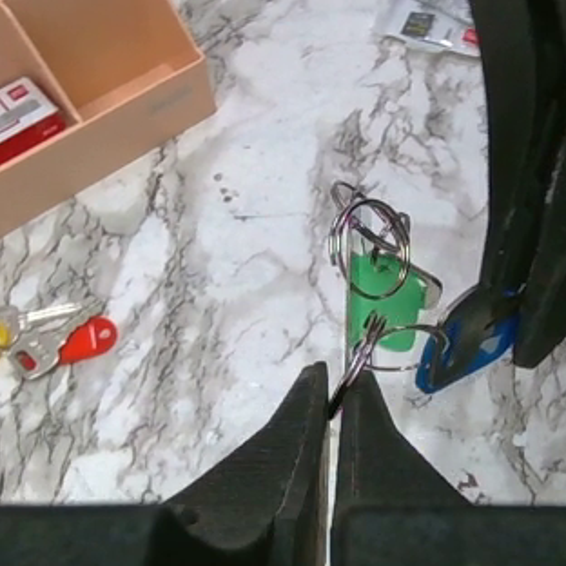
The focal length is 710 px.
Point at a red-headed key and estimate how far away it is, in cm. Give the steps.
Pixel: (95, 340)
Opposite edges: (58, 355), (115, 326)
Size in pixels = √((115 − 58)² + (355 − 326)²) = 64 px
Actual size ≈ 3.1 cm
Depth = focal length × actual size ÷ size in pixels = 710 × 3.1 ÷ 64 = 34.4 cm
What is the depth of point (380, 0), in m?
0.52
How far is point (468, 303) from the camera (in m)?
0.18
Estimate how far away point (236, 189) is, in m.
0.42
